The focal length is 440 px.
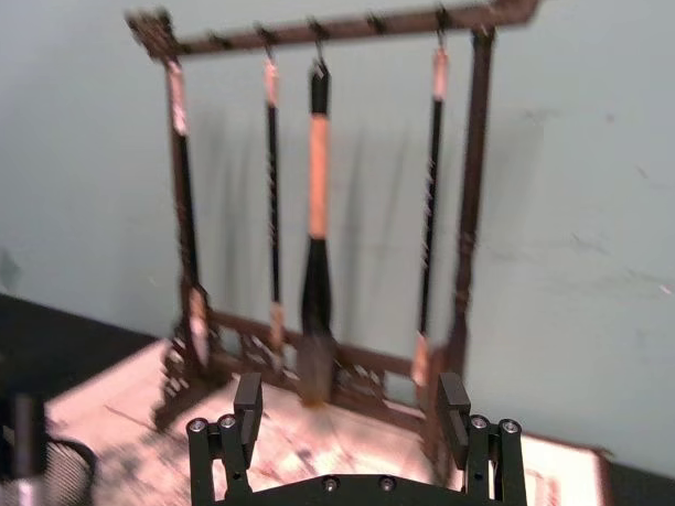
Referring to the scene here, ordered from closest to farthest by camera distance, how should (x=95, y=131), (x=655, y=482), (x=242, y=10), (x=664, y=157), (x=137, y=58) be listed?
(x=664, y=157)
(x=655, y=482)
(x=242, y=10)
(x=137, y=58)
(x=95, y=131)

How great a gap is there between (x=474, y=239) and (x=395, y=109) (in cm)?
17.2

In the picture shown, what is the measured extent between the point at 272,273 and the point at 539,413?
0.28 m

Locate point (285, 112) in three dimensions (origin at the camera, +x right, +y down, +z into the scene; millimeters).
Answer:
(-54, -145, 447)

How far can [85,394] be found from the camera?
0.48m

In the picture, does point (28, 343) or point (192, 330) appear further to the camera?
point (28, 343)

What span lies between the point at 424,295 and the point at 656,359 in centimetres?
22.1

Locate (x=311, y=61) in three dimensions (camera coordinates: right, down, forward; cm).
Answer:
(-2.5, -18.9, 42.4)

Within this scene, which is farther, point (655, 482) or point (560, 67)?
point (655, 482)

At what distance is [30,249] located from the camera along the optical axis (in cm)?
69.1

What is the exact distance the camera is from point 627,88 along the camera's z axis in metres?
0.33

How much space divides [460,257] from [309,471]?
8.94 inches

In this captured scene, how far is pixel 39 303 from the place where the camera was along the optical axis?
2.331 ft

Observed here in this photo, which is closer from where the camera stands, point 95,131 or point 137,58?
point 137,58

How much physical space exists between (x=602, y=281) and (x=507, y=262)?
7.5 cm

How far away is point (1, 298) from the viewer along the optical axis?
723 mm

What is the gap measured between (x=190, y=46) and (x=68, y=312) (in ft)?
1.75

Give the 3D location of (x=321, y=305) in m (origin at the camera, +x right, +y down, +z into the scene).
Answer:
(-0.012, 0.039, 0.321)

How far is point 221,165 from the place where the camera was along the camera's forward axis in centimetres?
49.5

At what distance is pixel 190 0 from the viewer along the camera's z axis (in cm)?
46.3

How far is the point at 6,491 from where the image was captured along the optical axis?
0.23 meters

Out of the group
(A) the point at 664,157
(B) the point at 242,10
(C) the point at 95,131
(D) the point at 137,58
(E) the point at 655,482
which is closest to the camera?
(A) the point at 664,157

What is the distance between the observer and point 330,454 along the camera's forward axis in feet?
1.27
